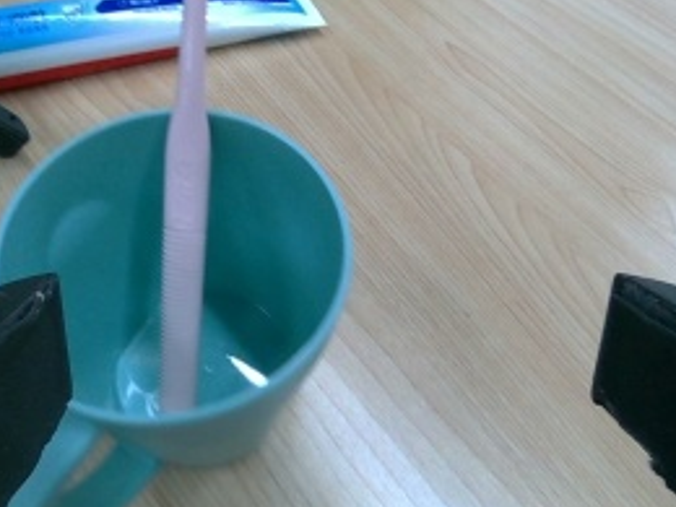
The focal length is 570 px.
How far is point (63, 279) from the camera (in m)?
0.171
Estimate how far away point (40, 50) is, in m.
0.277
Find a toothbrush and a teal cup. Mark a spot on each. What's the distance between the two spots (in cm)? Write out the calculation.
Toothbrush: pixel (185, 136), depth ≈ 15.5 cm
Teal cup: pixel (79, 230), depth ≈ 17.0 cm
Difference across the image ≈ 4.3 cm
Depth difference = 17.0 - 15.5 = 1.5 cm
Total distance = √(difference across the image² + depth difference²) = √(4.3² + 1.5²) = 4.6 cm
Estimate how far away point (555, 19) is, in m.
0.339
